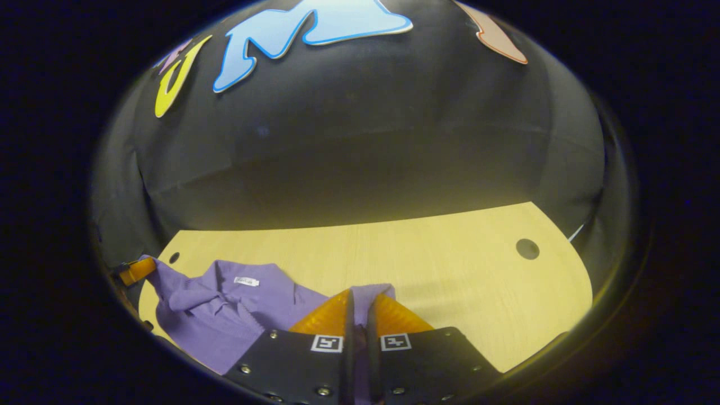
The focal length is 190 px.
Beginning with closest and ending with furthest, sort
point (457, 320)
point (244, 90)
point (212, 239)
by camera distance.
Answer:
point (457, 320) < point (244, 90) < point (212, 239)

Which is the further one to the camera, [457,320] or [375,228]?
[375,228]

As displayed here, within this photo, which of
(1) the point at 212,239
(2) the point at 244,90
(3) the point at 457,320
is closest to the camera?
(3) the point at 457,320

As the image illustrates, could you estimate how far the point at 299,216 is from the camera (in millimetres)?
335

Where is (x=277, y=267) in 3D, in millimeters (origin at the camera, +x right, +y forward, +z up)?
(-130, 244, -106)

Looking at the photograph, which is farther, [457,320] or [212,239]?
[212,239]

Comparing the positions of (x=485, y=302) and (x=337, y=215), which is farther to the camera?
(x=337, y=215)

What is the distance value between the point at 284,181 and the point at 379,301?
25.8cm

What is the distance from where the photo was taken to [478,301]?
0.166m

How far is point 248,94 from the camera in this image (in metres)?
0.190

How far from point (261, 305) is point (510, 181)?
50.2 centimetres

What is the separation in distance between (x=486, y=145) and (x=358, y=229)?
28.5cm

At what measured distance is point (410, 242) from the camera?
28.3cm

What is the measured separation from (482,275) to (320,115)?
343mm

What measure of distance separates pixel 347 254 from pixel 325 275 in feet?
0.180

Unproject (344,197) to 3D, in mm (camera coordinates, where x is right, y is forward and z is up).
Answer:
(-28, 303, 18)

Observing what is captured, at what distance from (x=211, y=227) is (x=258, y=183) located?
0.276 meters

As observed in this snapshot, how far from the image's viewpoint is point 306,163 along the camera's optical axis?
0.265 meters

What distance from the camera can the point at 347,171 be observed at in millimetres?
271

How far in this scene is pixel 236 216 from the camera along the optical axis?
34.5cm

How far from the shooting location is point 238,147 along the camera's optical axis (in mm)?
248

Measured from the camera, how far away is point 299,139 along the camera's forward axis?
0.240m

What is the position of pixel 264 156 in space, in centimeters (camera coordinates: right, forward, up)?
(-16.0, 25.8, 9.6)
